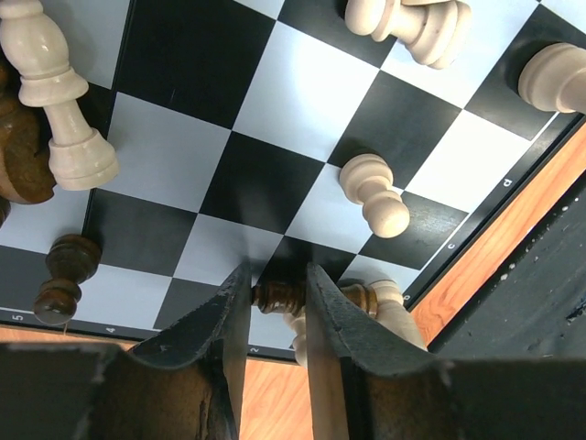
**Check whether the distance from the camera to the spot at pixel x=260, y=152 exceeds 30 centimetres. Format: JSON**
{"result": false}

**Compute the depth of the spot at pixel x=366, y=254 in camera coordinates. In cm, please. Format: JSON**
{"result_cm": 15.5}

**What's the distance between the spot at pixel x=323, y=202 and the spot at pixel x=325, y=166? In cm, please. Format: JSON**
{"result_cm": 1.4}

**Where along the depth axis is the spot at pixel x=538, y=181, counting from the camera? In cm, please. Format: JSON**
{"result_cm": 17.0}

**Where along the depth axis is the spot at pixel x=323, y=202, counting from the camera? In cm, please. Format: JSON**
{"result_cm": 13.5}

